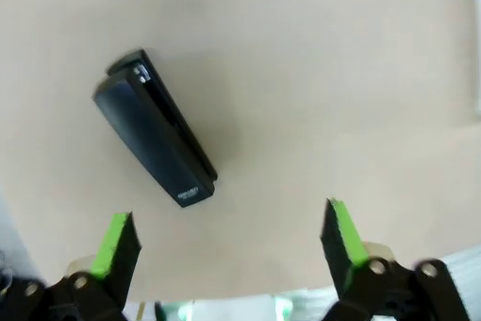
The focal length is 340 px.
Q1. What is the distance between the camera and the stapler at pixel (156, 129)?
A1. Approx. 21.7 cm

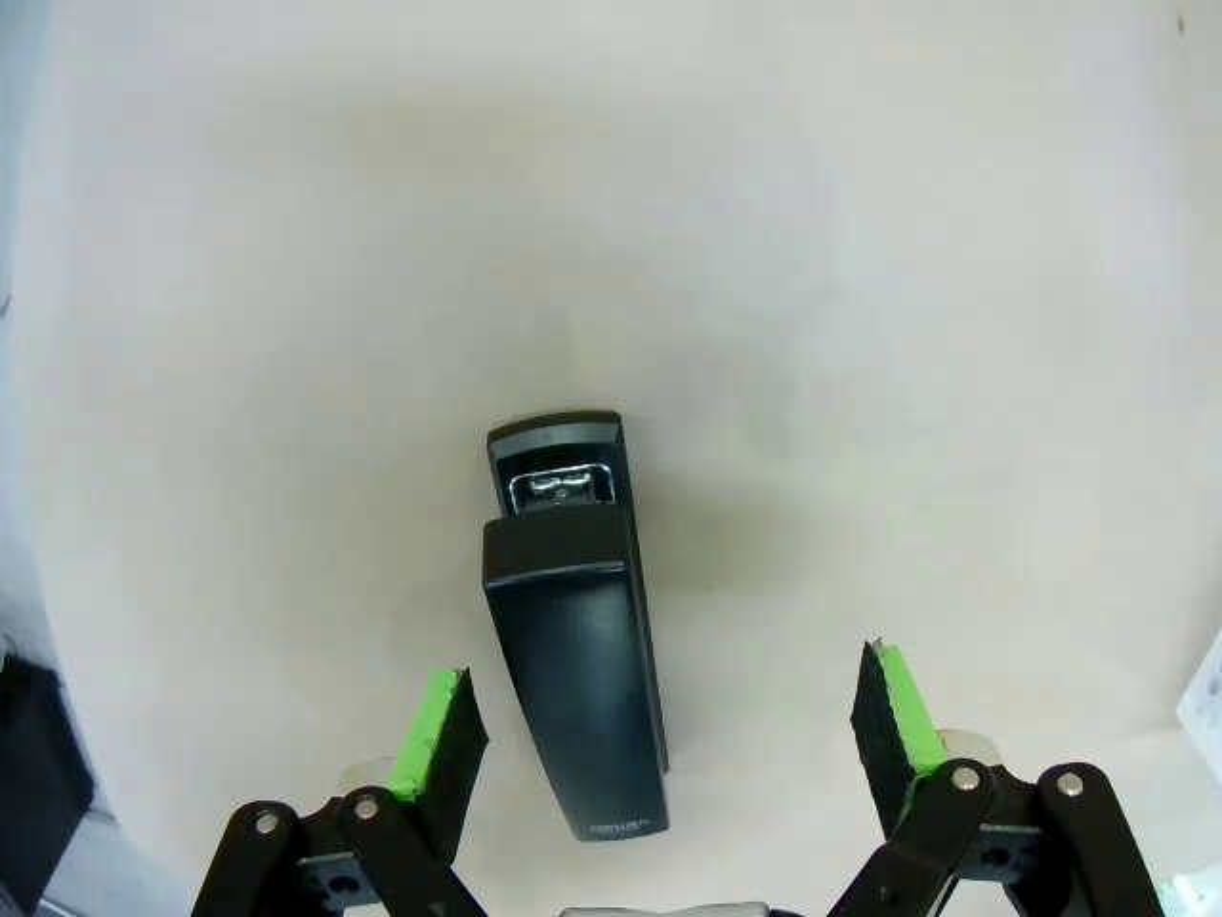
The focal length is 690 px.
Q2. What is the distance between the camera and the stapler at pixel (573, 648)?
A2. Approx. 13.4 cm

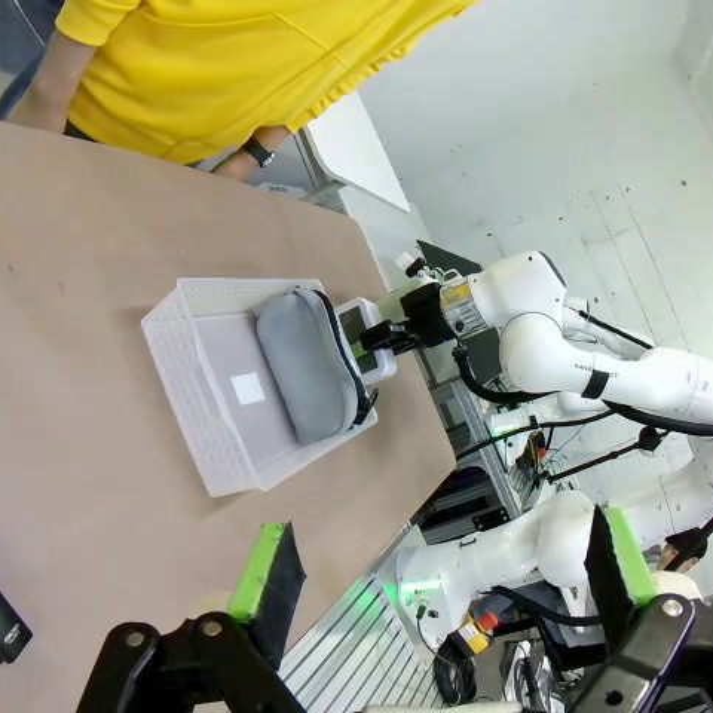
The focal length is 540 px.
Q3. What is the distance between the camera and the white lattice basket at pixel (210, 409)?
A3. Approx. 47.6 cm

